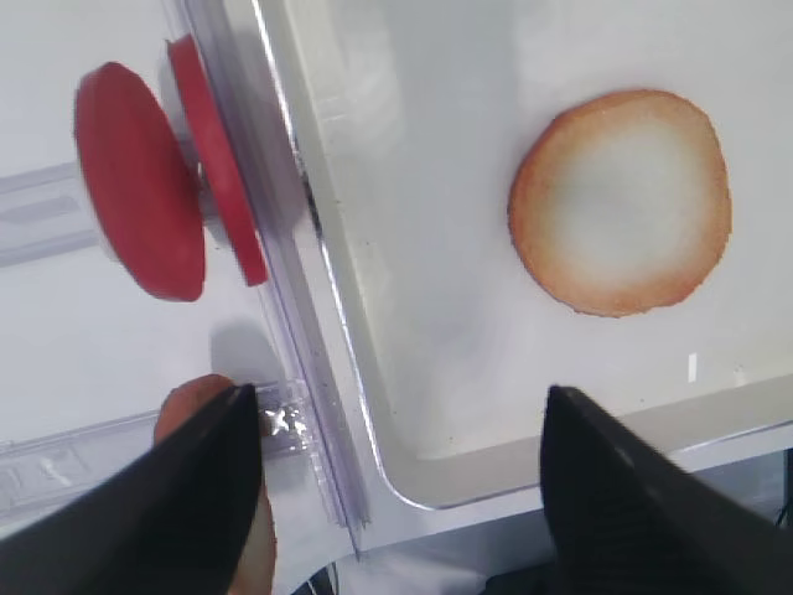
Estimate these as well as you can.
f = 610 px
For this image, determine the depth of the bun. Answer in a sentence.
The depth is 25.8 cm.
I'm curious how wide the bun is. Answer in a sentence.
It's about 9.1 cm across.
